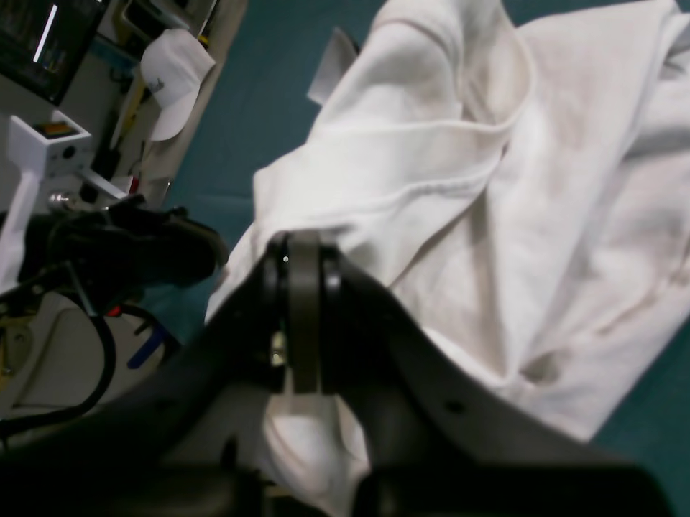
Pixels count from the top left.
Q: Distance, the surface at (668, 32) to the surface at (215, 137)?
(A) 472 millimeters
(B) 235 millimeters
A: A
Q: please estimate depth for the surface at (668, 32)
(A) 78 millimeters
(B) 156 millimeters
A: B
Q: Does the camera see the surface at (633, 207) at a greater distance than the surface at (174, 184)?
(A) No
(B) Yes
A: A
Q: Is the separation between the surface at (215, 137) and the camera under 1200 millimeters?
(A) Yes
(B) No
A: A
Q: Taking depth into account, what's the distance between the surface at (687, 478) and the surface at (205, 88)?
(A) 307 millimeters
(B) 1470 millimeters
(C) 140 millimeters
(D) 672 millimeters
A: D
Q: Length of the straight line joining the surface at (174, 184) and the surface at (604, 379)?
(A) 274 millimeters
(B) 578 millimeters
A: B
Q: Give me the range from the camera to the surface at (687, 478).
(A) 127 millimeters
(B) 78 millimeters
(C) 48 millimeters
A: A
